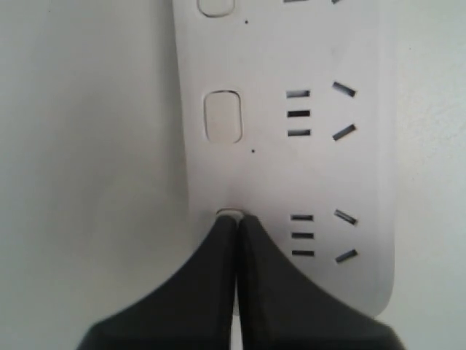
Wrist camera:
1. Can you confirm the jaws are lined up with the switch at pixel column 222, row 105 to within 3 cm?
No
2. Do you know how far the fingertips are from the power strip at pixel column 287, row 79 in cm? Reply in plain English.
The gap is 6 cm.
3. From the tips of the fingers, how far forward along the approach axis is the switch at pixel column 222, row 105 in cm? Reply in plain English.
2 cm along the approach axis.
